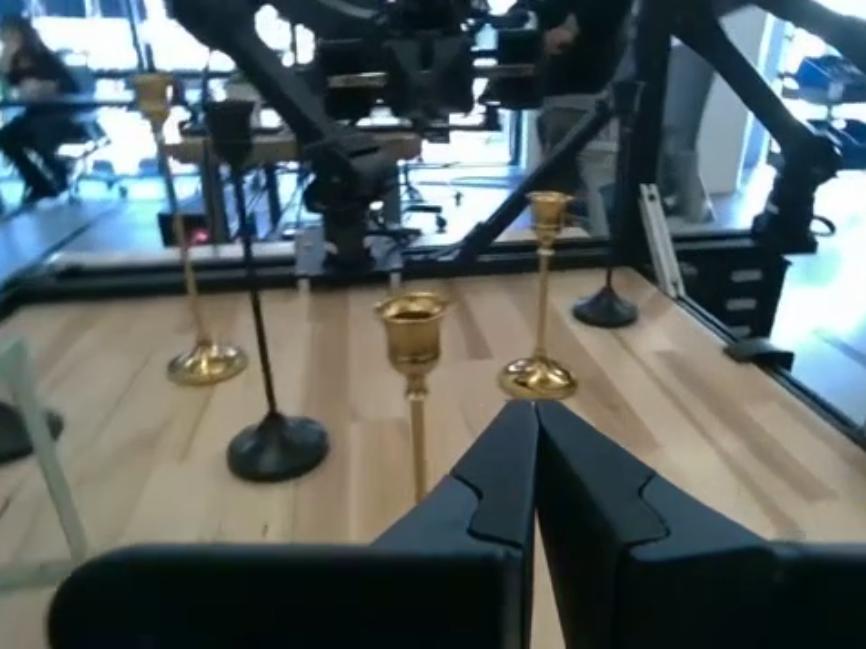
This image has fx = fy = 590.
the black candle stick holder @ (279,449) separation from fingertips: 13.7 inches
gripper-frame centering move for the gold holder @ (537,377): 1.4 inches right, then 6.3 inches down
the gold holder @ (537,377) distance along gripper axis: 14.7 inches
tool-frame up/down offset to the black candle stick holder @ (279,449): 6.6 inches down
